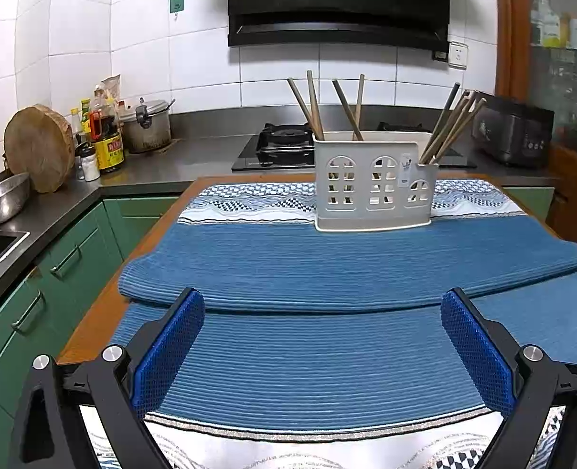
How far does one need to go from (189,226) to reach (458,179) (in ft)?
1.908

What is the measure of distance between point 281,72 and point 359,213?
2.956 ft

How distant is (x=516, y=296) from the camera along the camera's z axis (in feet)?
0.951

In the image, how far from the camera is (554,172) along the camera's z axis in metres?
0.729

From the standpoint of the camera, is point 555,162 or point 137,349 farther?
point 555,162

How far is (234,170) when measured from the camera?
0.801 metres

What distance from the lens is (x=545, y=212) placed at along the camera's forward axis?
2.475 ft

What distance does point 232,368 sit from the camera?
26.2cm

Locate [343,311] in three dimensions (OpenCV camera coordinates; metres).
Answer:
(0.059, 0.086, 0.315)

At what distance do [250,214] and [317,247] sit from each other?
15.6 cm

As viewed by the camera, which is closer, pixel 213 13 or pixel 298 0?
pixel 298 0

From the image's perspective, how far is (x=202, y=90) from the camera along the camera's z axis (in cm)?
111.5

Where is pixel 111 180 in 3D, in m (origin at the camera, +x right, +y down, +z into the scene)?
(-0.580, -0.156, 0.818)

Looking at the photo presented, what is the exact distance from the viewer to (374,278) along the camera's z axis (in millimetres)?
351

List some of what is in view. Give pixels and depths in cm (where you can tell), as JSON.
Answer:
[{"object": "pot", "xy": [146, 133], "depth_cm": 99.9}, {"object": "gas stove", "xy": [285, 137], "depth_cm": 91.5}, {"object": "round chopping board", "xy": [38, 147]}, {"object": "white utensil holder", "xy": [372, 190], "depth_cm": 41.3}, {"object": "blue cloth", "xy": [320, 353], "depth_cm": 27.4}]

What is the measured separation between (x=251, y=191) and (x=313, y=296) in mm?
320

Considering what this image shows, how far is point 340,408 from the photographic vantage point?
0.720 feet

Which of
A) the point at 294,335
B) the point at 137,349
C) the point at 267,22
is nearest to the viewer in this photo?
the point at 137,349
